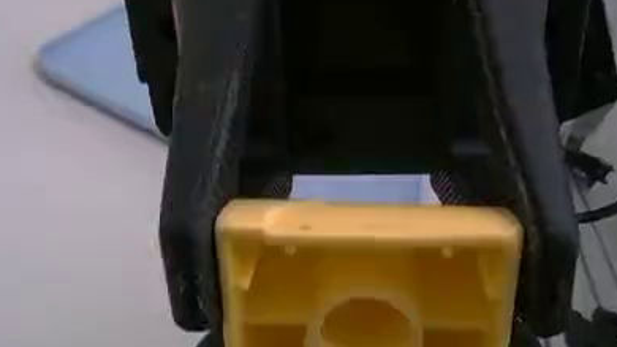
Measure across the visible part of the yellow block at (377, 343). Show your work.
Physical span: about 3.1 cm
Edges: (225, 343), (508, 343)
Span in pixels = 508 - 225 = 283 px
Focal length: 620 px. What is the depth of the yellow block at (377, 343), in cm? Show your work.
Depth = focal length * physical span / span in pixels = 620 * 3.1 / 283 = 6.8 cm
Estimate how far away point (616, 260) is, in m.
0.74
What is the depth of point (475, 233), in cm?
6.4
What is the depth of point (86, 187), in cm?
44.8
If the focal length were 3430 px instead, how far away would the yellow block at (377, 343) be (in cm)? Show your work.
Depth = focal length * physical span / span in pixels = 3430 * 3.1 / 283 = 37.6 cm
